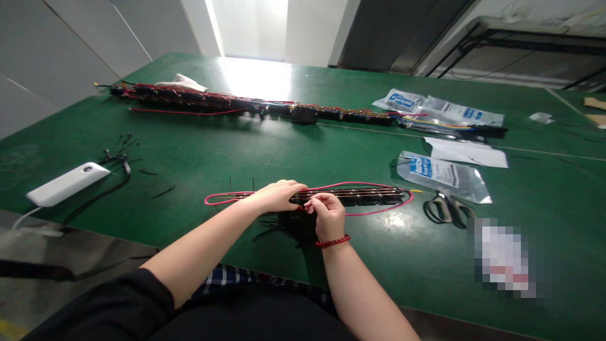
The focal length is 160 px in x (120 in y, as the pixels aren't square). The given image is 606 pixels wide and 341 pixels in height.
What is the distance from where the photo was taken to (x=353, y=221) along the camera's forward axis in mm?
398

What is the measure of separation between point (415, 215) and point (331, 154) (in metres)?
0.294

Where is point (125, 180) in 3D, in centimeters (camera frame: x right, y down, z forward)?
(-51.1, 3.9, 37.3)

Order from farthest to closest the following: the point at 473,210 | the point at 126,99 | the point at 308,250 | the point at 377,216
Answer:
the point at 126,99 > the point at 473,210 > the point at 377,216 > the point at 308,250

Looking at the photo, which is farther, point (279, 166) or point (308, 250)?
point (279, 166)

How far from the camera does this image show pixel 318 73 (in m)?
0.850

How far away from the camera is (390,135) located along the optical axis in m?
0.627

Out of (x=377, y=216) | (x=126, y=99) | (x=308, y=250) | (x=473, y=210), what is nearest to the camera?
(x=308, y=250)

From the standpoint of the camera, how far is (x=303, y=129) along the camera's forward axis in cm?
58.5

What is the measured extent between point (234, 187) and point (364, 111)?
0.588 metres

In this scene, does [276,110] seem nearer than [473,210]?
No

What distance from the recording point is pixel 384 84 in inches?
33.54

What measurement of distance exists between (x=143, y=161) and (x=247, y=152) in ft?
1.057

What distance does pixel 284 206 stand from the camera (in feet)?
1.012

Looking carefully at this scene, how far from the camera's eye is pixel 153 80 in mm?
651

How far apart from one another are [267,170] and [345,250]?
30.6 cm

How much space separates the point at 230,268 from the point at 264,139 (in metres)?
0.496

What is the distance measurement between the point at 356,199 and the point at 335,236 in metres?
0.145

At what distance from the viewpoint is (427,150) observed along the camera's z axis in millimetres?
594

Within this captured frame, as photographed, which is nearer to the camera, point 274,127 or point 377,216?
point 377,216

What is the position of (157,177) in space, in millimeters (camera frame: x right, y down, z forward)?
(-420, 27, 389)

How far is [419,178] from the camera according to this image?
47.7 centimetres

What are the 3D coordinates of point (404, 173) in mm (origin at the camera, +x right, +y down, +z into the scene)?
(280, 10, 499)
